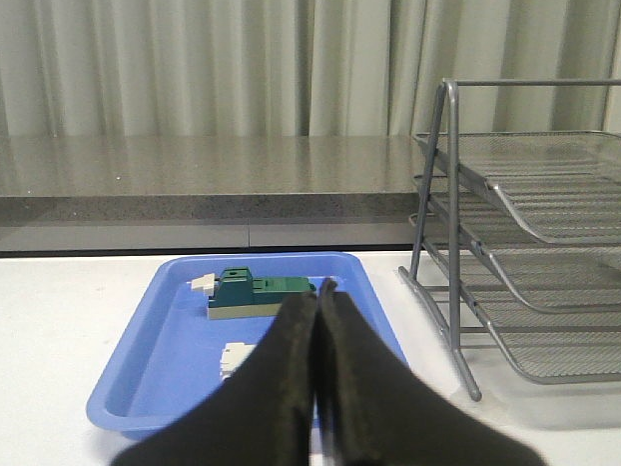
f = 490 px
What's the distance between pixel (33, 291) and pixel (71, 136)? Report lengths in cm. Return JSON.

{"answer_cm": 71.9}

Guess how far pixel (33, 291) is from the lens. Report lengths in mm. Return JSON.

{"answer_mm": 643}

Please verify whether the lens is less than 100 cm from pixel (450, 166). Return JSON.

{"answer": true}

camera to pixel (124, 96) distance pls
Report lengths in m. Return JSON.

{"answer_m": 1.212}

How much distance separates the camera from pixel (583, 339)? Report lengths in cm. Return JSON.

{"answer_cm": 48.4}

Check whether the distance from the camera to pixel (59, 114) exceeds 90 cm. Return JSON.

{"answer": true}

